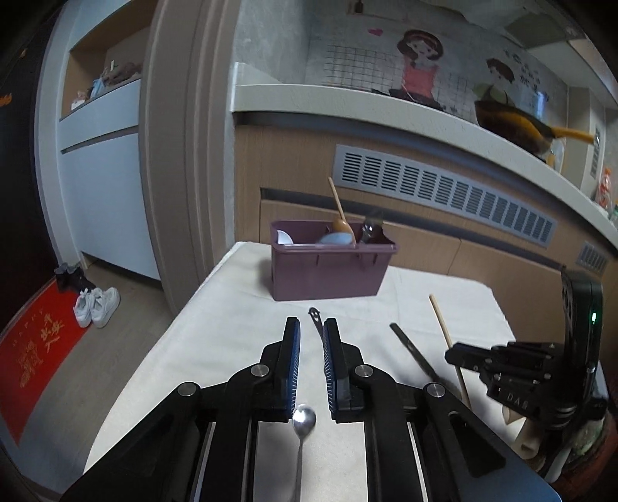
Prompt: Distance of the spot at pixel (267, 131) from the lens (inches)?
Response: 15.8

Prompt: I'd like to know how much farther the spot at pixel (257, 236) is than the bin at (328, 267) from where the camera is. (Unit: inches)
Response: 7.1

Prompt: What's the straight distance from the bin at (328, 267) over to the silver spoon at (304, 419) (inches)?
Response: 8.2

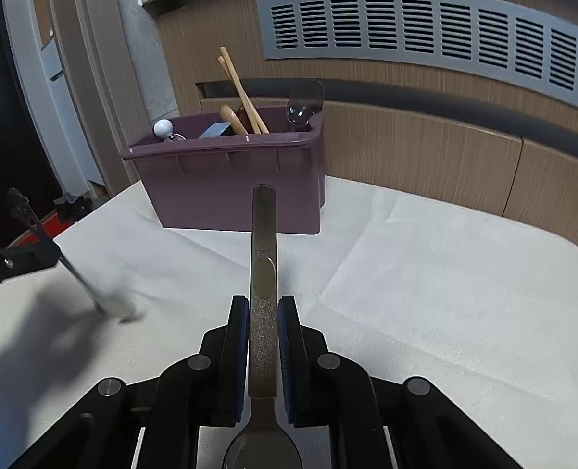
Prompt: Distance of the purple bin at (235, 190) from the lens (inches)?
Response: 10.3

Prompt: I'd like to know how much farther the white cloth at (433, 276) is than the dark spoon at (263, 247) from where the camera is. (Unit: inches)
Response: 3.8

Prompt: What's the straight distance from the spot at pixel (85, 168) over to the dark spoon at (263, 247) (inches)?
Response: 69.2

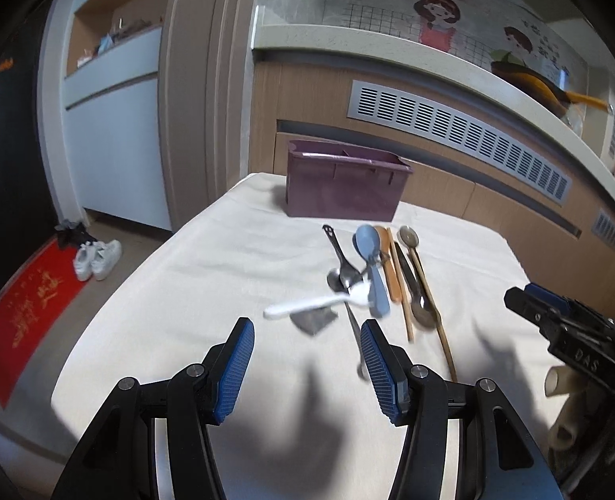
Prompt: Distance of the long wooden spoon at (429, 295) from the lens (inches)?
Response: 10.3

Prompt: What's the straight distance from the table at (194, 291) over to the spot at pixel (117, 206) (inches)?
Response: 46.1

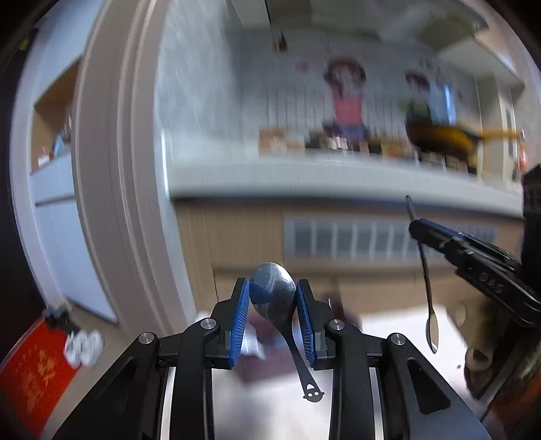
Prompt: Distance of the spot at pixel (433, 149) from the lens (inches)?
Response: 18.9

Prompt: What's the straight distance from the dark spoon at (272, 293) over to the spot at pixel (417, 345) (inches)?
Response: 16.5

